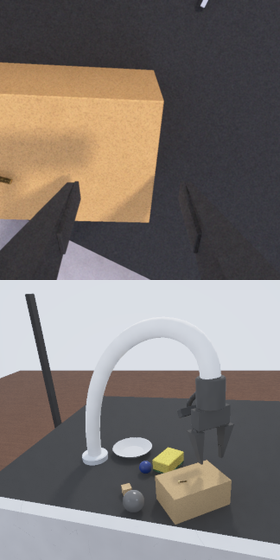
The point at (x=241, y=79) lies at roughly 20 centimeters from the camera.
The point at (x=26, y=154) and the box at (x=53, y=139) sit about 2 centimeters from each other.
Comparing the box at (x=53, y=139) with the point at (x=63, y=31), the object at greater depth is the point at (x=63, y=31).
